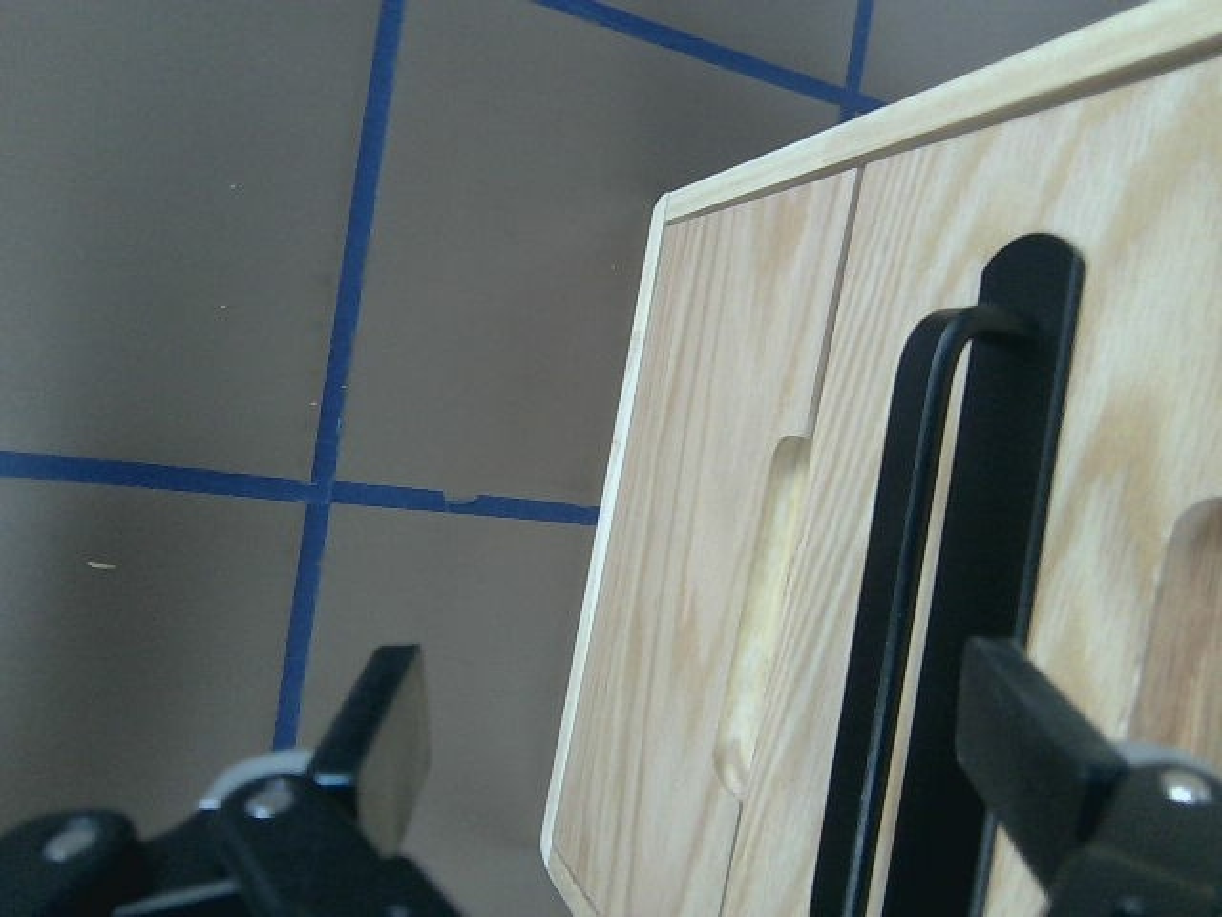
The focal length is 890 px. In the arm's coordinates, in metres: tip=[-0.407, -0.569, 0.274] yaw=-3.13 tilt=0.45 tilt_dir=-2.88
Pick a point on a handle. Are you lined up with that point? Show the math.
Handle: at (1020, 325)
Where the gripper would land: (415, 490)
Offset right in the image ≈ 0.097 m
Offset up in the image ≈ 0.062 m
Image right, in the arm's axes = (cos(yaw), sin(yaw)) = (cos(-3.13), sin(-3.13)) = (-1.000, -0.012)
Image up, in the arm's axes = (-sin(yaw), cos(yaw)) = (0.012, -1.000)
Move = offset right · image right + offset up · image up = 0.097 · (-1.000, -0.012) + 0.062 · (0.012, -1.000) = (-0.096, -0.063) m
New position = tip + move = (-0.407, -0.569) + (-0.096, -0.063) = (-0.503, -0.632) m
Distance to move = √((-0.096)² + (-0.063)²) = 0.115 m
Lined up (within 0.02 m)? 0.115 ≥ 0.02, so no
